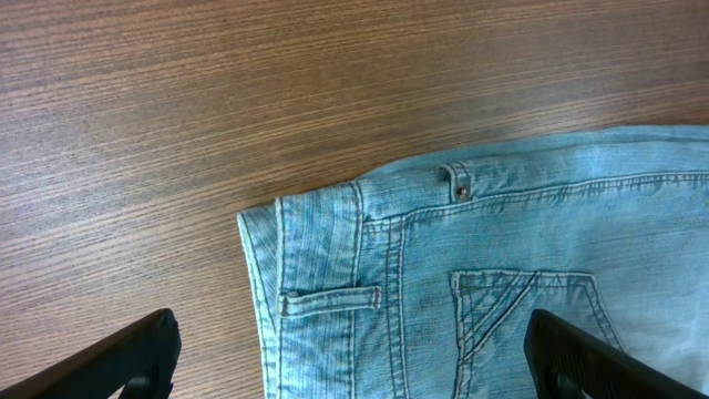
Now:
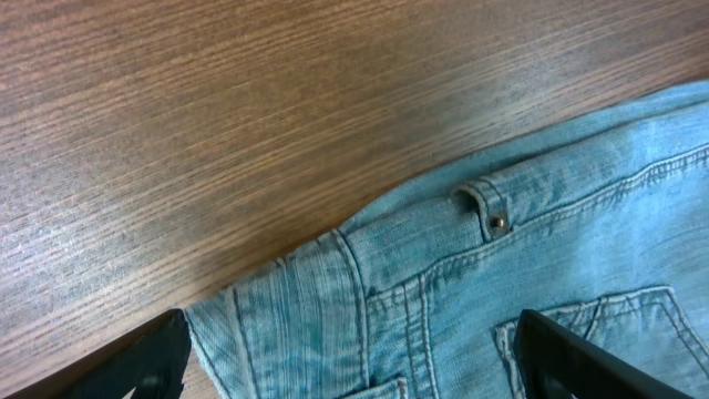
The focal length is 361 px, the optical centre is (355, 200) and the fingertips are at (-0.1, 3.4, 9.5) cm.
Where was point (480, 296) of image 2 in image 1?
[443, 245]
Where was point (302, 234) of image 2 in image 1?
[325, 182]
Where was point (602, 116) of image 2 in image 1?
[561, 138]
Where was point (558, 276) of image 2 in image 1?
[504, 245]
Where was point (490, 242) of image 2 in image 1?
[454, 203]
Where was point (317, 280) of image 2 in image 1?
[334, 202]
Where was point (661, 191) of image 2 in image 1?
[599, 202]
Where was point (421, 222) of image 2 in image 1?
[409, 180]
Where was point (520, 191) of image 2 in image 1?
[482, 174]
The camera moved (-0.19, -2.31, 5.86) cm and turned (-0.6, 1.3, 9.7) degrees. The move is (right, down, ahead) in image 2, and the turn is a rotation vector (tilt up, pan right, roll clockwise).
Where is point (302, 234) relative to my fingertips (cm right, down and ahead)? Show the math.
Match in image 1: (325, 182)
Lens distortion: small
Without the rotation = (325, 182) rotated by (0.6, -1.3, -9.7) degrees = (314, 184)
Disparity in y = 184 − 234 = -50 px
Pixels from centre = 184 − 200 = -16 px
Depth = (focal length × move down − pixels from centre × move ahead) ÷ disparity = (361 × (-2.31) − (-16) × 5.86) ÷ (-50) = (-833.91 − (-93.76)) ÷ (-50) = -740.15 ÷ (-50) = 14.8 cm
Right of the camera = (x − centre x) × depth ÷ focal length = (302 − 355) × 14.8 ÷ 361 = -2.2 cm
Down from the camera = (y − centre y) × depth ÷ focal length = (234 − 200) × 14.8 ÷ 361 = 1.4 cm
Offset = (right, down, depth) − fingertips = (-2.2, 1.4, 14.8) − (-0.1, 3.4, 9.5) = (-2.1, -2.0, 5.3) cm
Is that point where the fingertips would close? no
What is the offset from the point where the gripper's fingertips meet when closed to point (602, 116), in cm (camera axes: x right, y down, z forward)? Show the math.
Match in image 1: (561, 138)
Lens distortion: small
Without the rotation = (561, 138) rotated by (0.6, -1.3, -9.7) degrees = (537, 102)
Disparity in x = 537 − 602 = -65 px
Pixels from centre = 537 − 355 = 182 px
Depth = (focal length × move right − pixels from centre × move ahead) ÷ disparity = (361 × (-0.19) − 182 × 5.86) ÷ (-65) = (-68.59 − 1066.52) ÷ (-65) = -1135.11 ÷ (-65) = 17.5 cm
Right of the camera = (x − centre x) × depth ÷ focal length = (602 − 355) × 17.5 ÷ 361 = 12.0 cm
Down from the camera = (y − centre y) × depth ÷ focal length = (116 − 200) × 17.5 ÷ 361 = -4.1 cm
Offset = (right, down, depth) − fingertips = (12.0, -4.1, 17.5) − (-0.1, 3.4, 9.5) = (12.1, -7.5, 8.0) cm
Is that point where the fingertips would close? no
